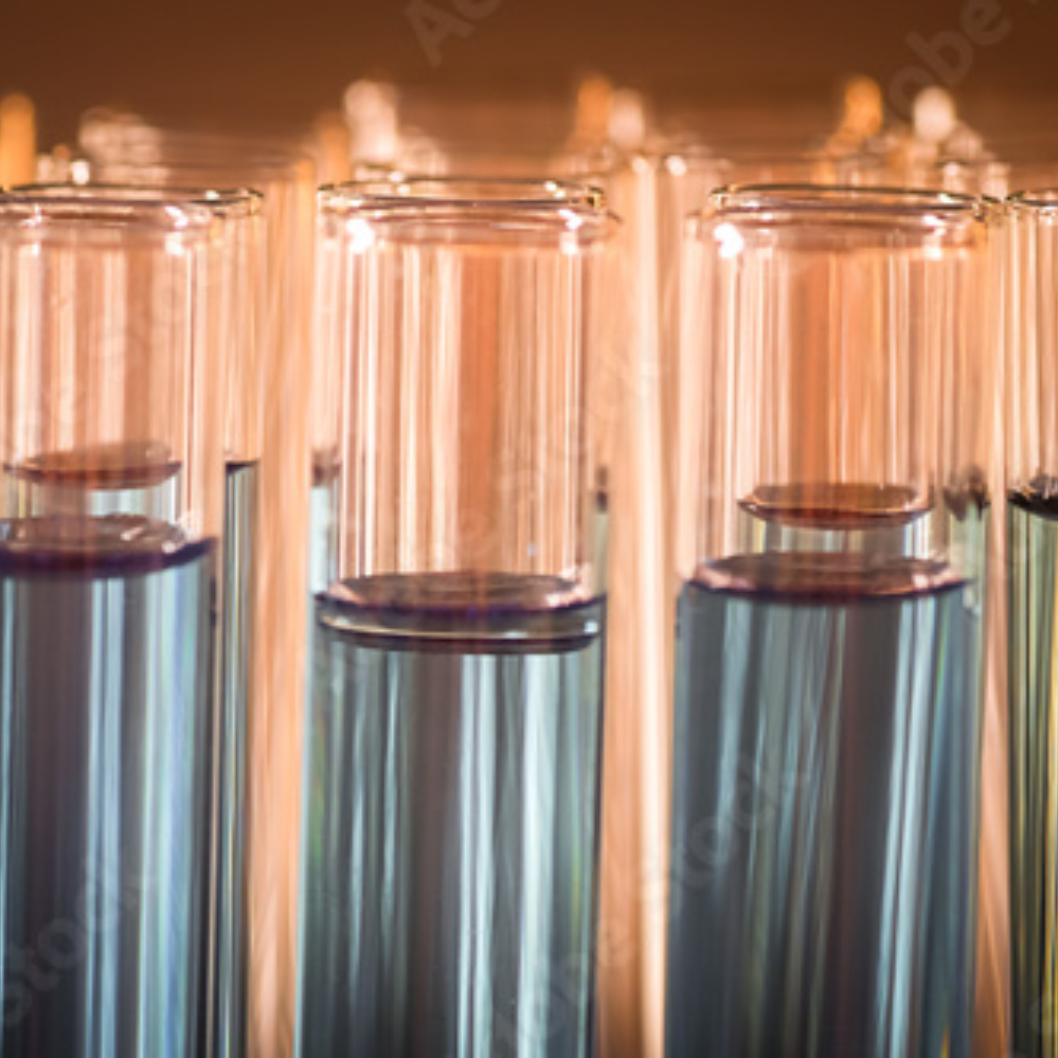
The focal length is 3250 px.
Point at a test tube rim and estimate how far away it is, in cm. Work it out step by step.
Position in the image: (459, 201)
Opposite edges: (319, 195), (605, 195)
Apparent size = 605 − 319 = 286 px
Physical size ≈ 1.6 cm
Depth = focal length × physical size / apparent size = 3250 × 1.6 / 286 = 18.2 cm
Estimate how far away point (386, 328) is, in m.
0.181
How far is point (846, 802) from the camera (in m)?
0.177
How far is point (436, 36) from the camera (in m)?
0.217
